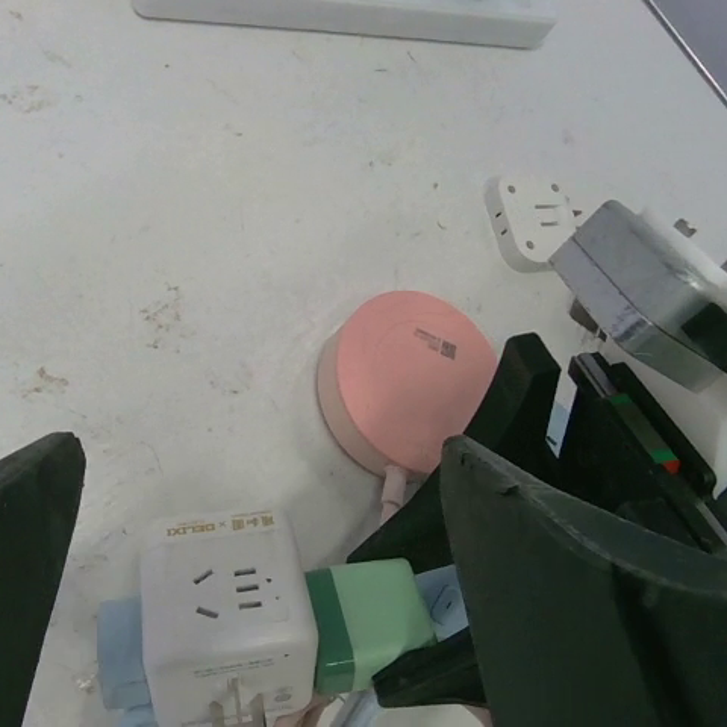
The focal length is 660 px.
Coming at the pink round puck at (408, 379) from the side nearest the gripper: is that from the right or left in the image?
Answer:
left
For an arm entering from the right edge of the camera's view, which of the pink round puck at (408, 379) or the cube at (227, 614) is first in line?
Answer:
the pink round puck
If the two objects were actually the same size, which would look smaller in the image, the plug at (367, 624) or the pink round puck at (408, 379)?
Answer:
the pink round puck
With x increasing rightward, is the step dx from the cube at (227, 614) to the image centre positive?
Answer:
yes
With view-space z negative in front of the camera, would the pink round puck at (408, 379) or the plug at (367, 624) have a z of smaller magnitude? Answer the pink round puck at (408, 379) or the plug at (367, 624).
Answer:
the plug
